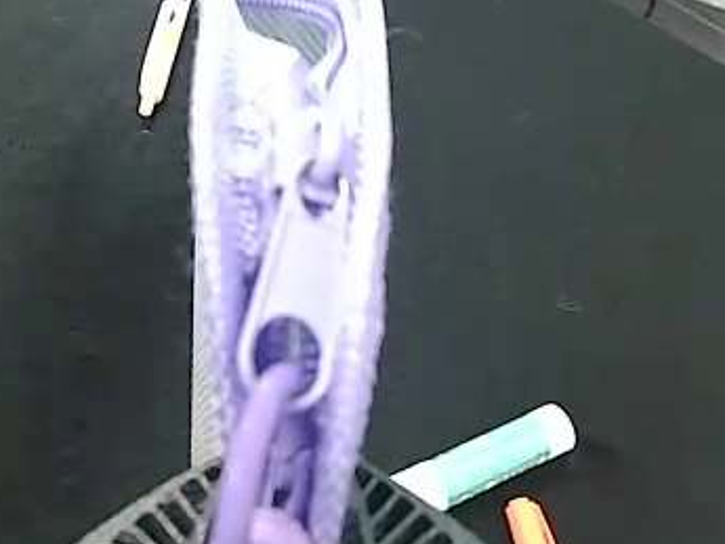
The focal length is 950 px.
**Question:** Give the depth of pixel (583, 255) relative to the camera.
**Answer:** Seen from the camera, pixel (583, 255) lies at a depth of 0.427 m.

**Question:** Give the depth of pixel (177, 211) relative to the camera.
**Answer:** Seen from the camera, pixel (177, 211) lies at a depth of 0.400 m.

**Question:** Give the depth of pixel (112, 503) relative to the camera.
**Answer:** Seen from the camera, pixel (112, 503) lies at a depth of 0.340 m.

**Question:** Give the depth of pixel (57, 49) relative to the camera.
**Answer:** Seen from the camera, pixel (57, 49) lies at a depth of 0.426 m.

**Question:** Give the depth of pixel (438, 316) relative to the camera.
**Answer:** Seen from the camera, pixel (438, 316) lies at a depth of 0.400 m.

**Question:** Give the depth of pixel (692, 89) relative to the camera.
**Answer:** Seen from the camera, pixel (692, 89) lies at a depth of 0.482 m.

